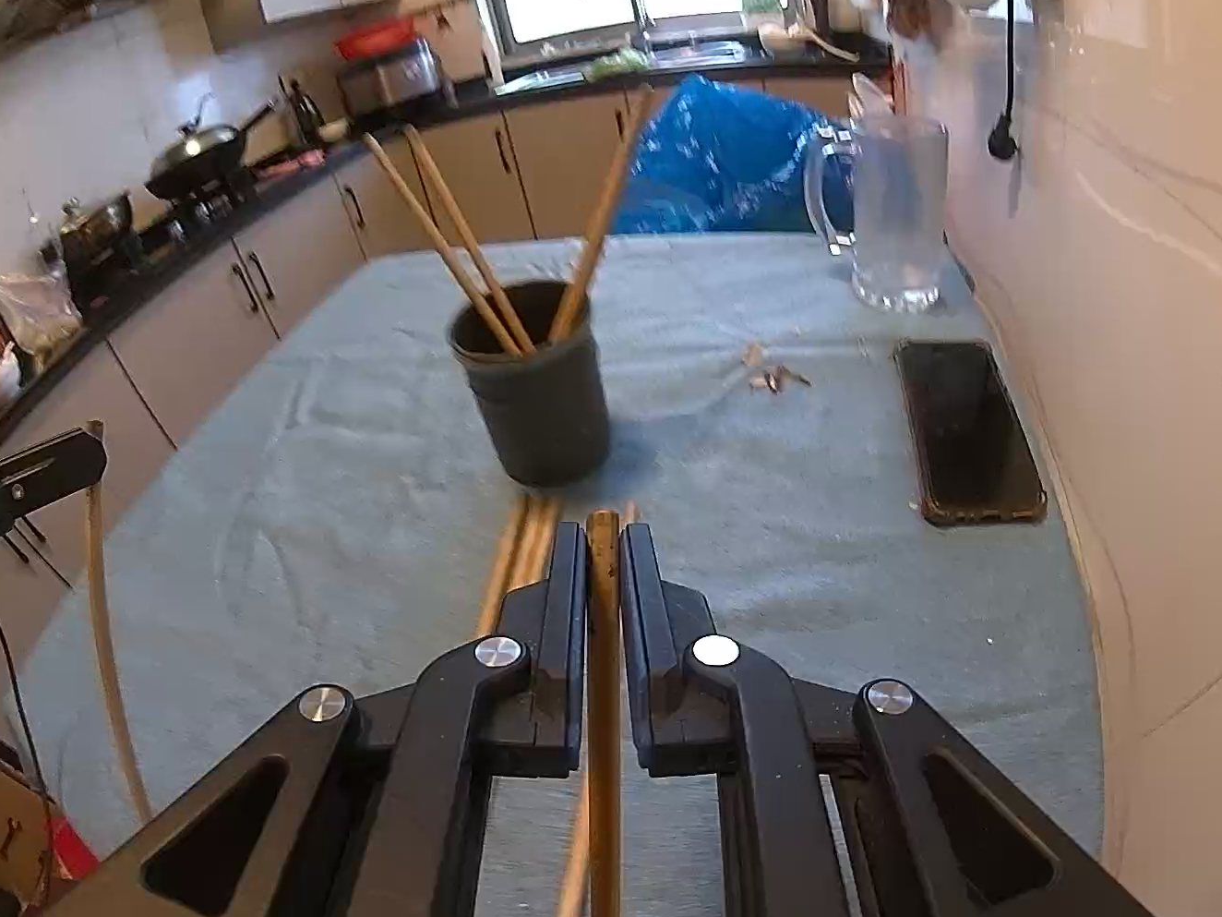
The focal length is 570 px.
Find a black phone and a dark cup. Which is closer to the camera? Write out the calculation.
Black phone: at (974, 459), depth: about 27.5 cm
Dark cup: at (544, 408), depth: about 30.3 cm
Comparison: 27.5 < 30.3
Closer: black phone
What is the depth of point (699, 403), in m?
0.376
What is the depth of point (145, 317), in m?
0.865
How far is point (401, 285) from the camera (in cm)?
62.7
